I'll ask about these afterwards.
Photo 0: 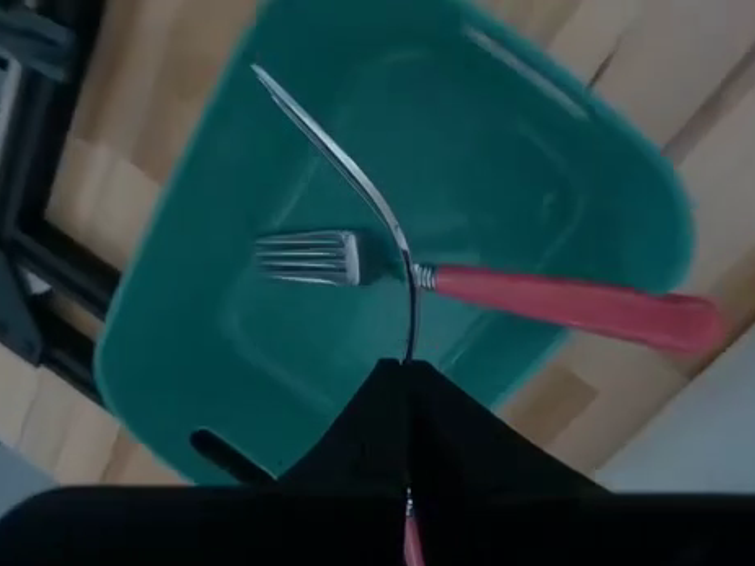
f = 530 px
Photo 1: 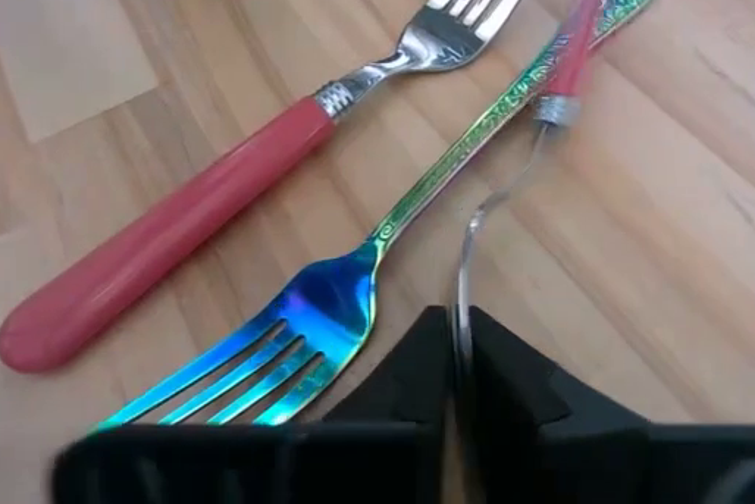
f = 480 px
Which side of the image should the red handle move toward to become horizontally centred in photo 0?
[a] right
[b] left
b
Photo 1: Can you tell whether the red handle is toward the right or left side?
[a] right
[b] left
b
